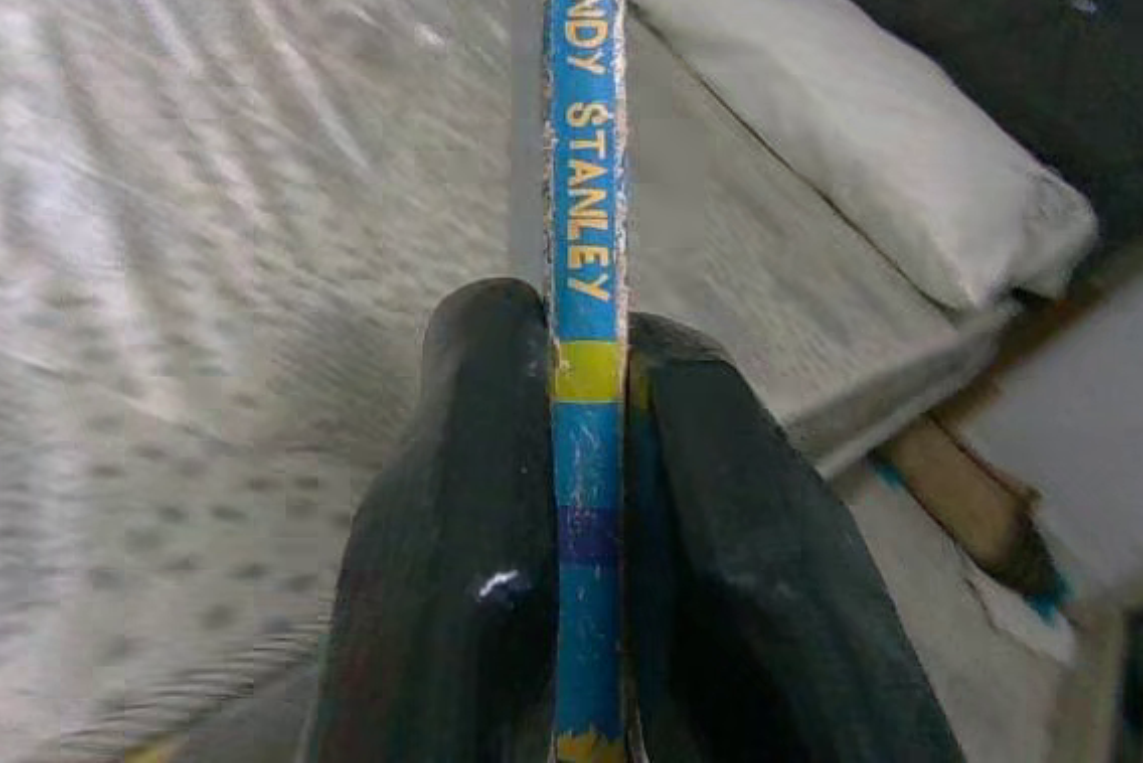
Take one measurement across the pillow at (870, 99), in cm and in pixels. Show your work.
Physical span ≈ 21.3 cm
Edge pixels: (802, 175), (914, 51)
Span in the image = sqrt((914 - 802)^2 + (175 - 51)^2) = 167 px
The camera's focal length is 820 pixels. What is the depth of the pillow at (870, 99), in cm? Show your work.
Depth = focal length * physical span / span in the image = 820 * 21.3 / 167 = 104.6 cm
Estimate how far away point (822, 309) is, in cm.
69.3
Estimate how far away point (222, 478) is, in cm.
27.2
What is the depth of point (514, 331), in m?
0.080
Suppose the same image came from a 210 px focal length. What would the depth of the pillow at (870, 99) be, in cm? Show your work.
Depth = focal length * physical span / span in the image = 210 * 21.3 / 167 = 26.8 cm
